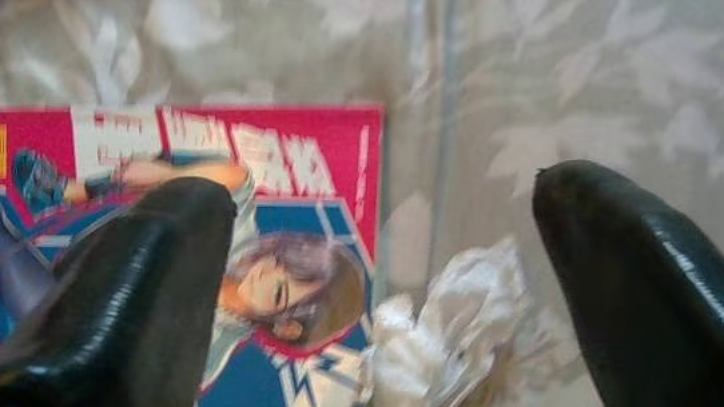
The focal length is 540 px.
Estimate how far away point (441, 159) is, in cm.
24.1
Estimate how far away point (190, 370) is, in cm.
7.9
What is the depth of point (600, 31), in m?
0.270
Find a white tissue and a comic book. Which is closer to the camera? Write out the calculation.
White tissue: at (425, 363), depth ≈ 19.7 cm
Comic book: at (54, 172), depth ≈ 24.7 cm
Comparison: 19.7 < 24.7
Closer: white tissue
